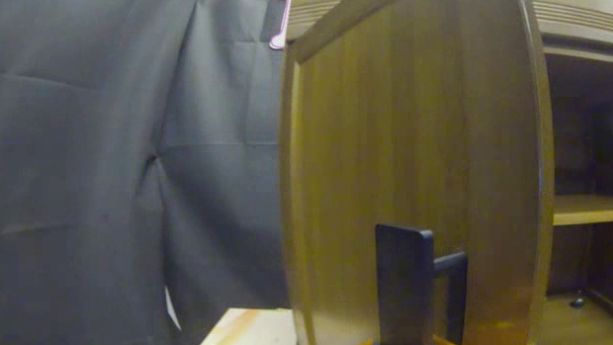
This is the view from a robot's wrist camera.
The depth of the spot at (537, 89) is 0.076 m.
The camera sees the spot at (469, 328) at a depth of 0.095 m.
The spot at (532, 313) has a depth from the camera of 0.076 m.
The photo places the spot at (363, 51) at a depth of 0.153 m.
